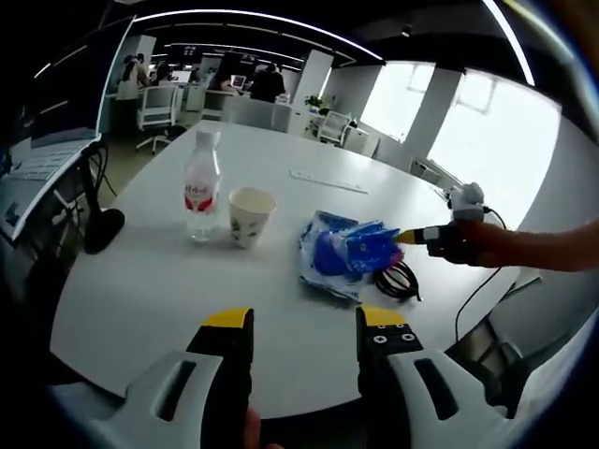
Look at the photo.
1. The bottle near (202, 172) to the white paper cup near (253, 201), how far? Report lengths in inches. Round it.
4 in
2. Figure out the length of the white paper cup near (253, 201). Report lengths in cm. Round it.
9 cm
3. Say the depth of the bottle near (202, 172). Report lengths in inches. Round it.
9 in
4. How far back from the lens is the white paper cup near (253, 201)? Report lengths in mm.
311 mm
